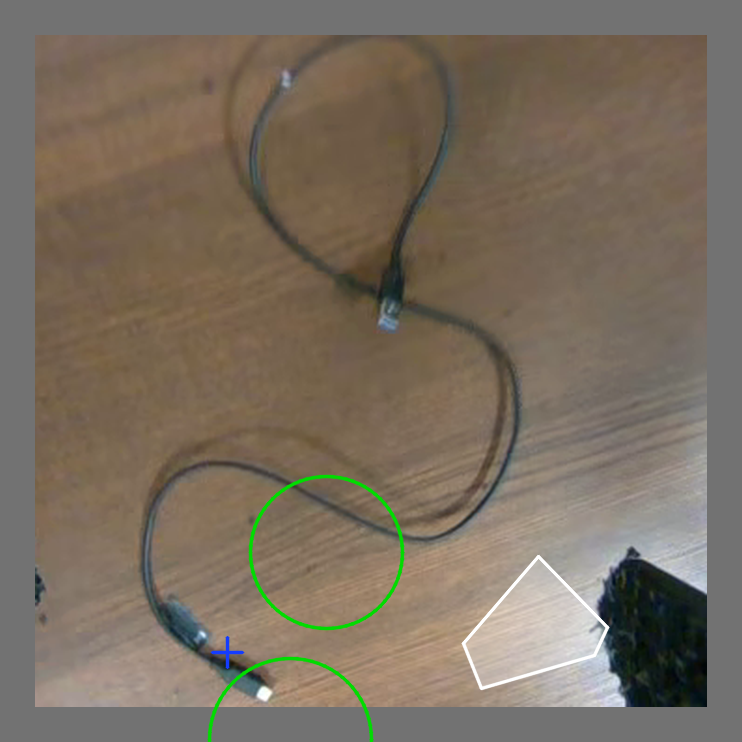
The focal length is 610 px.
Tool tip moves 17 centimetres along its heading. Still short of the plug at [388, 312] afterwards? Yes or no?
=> yes
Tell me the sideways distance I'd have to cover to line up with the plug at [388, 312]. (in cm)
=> right 3.6 centimetres
